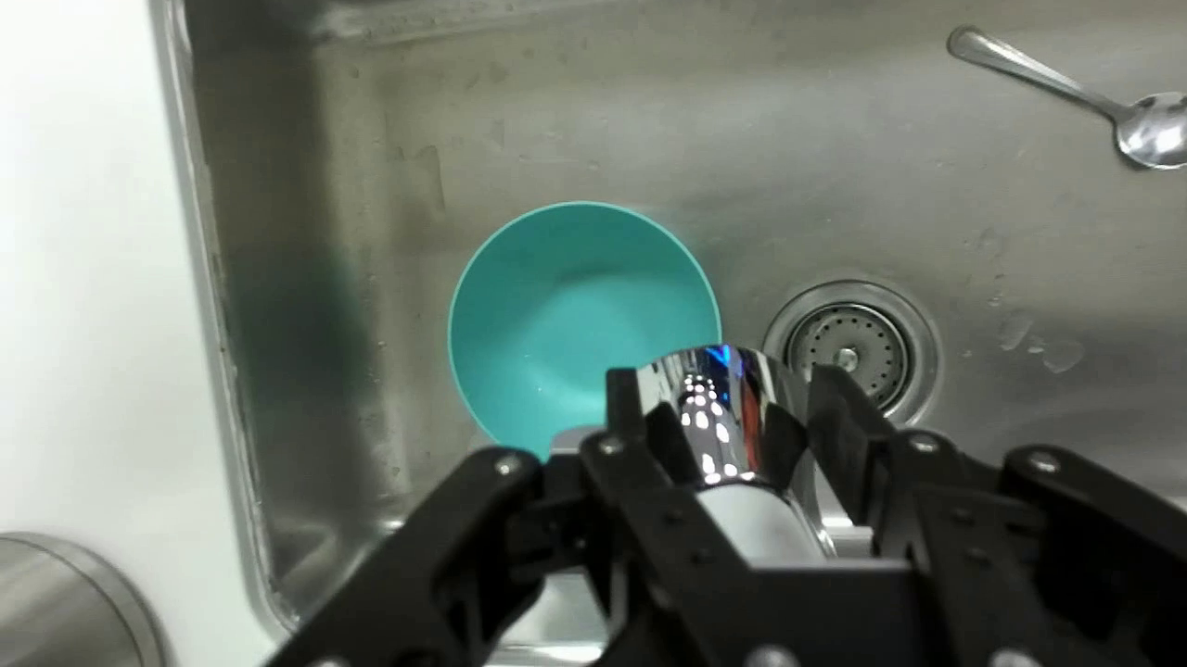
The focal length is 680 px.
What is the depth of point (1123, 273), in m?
0.421
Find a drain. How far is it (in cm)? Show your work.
Position in the image: (850, 327)
Opposite edges: (787, 305), (934, 376)
Span in pixels = √((934 − 787)² + (376 − 305)²) = 163 px
Actual span ≈ 10.7 cm
Depth = focal length × actual span ÷ span in pixels = 680 × 10.7 ÷ 163 = 44.6 cm
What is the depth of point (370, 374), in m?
0.494
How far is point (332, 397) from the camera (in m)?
0.471
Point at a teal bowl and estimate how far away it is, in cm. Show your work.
Position in the image: (582, 295)
Opposite edges: (459, 390), (675, 239)
Span in pixels = √((675 − 459)² + (390 − 239)²) = 264 px
Actual span ≈ 16.5 cm
Depth = focal length × actual span ÷ span in pixels = 680 × 16.5 ÷ 264 = 42.5 cm
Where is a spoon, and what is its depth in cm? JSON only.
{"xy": [1147, 121], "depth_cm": 40.5}
